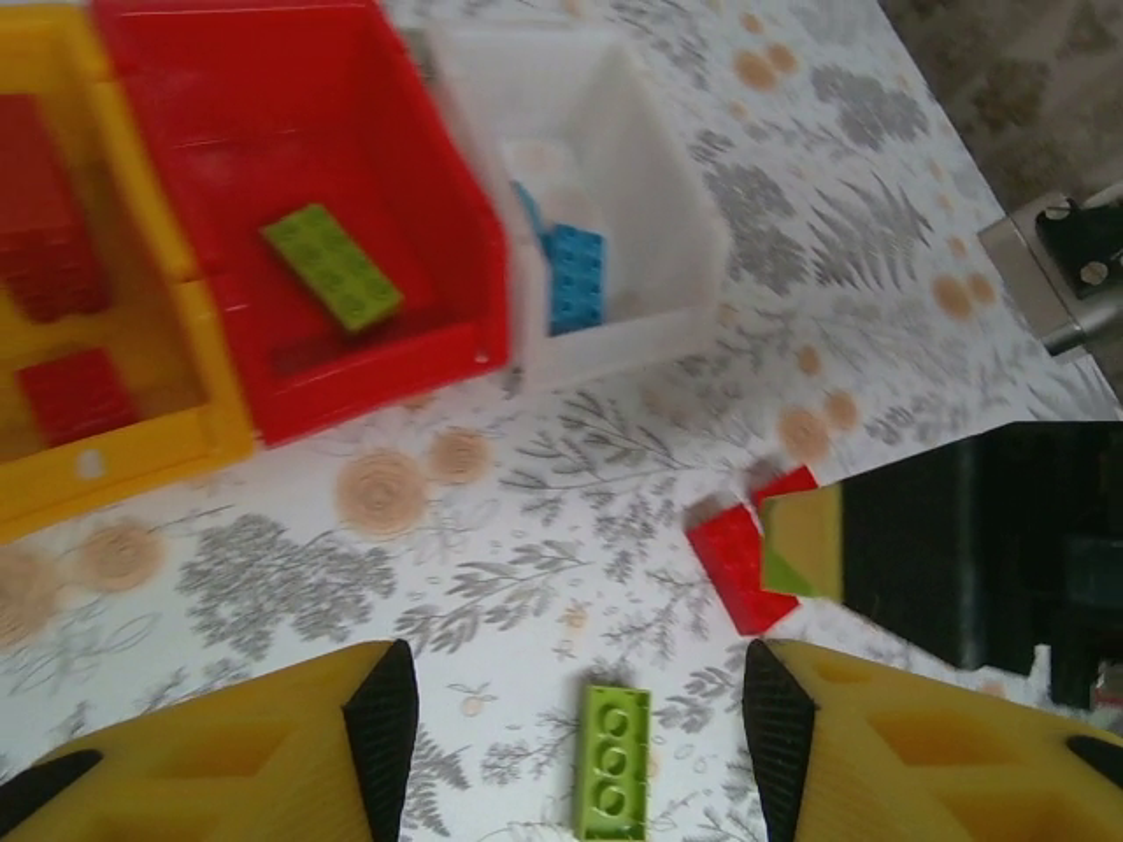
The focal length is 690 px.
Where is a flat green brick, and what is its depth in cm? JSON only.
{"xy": [334, 267], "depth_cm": 32.3}
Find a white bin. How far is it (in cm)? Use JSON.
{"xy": [615, 342], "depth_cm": 34.8}
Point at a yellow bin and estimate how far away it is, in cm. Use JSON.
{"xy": [106, 465], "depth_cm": 24.7}
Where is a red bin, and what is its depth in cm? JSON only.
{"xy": [378, 390], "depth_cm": 29.9}
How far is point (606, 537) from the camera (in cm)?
35.5
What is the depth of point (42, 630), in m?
0.255
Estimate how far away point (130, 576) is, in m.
0.271
